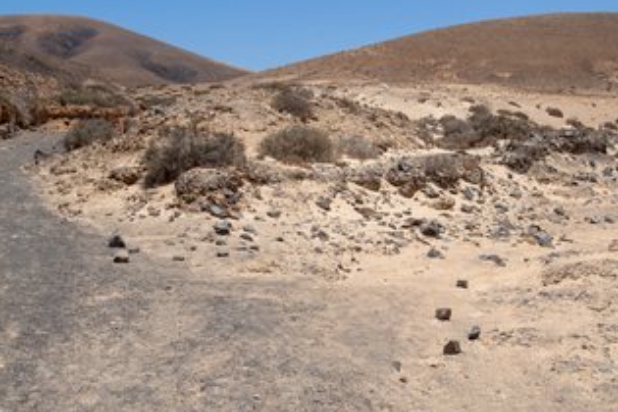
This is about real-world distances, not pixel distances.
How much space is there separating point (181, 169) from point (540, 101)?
26452 millimetres

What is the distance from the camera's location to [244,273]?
9.32 metres

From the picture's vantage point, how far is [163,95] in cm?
4415

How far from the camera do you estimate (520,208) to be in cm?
1470

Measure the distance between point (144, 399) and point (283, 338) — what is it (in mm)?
1622

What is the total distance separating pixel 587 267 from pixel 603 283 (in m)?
0.69

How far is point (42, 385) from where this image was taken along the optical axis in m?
6.07

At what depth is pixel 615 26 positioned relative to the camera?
68161mm

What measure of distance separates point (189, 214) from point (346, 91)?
2341 centimetres

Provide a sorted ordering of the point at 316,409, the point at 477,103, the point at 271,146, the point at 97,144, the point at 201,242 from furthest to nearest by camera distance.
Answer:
the point at 477,103 > the point at 97,144 > the point at 271,146 > the point at 201,242 > the point at 316,409

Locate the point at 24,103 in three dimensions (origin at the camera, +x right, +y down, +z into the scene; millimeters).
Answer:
(-10704, -3884, 29472)

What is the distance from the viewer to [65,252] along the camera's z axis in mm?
10118

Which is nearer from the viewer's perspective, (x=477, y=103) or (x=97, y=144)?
(x=97, y=144)

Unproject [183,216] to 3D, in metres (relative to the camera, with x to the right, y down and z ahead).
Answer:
(-1.84, 0.16, 11.40)

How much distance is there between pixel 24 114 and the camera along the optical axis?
28.6 metres

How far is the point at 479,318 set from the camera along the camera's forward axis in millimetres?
8197

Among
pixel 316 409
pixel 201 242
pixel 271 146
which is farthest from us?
pixel 271 146

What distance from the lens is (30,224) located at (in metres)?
11.8

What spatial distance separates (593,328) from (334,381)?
3.04 metres

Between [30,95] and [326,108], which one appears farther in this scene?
[30,95]

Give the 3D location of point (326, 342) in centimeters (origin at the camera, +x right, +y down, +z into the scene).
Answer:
(17, 126, 713)

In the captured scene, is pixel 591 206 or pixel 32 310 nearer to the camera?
pixel 32 310

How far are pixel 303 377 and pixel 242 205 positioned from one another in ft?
18.7
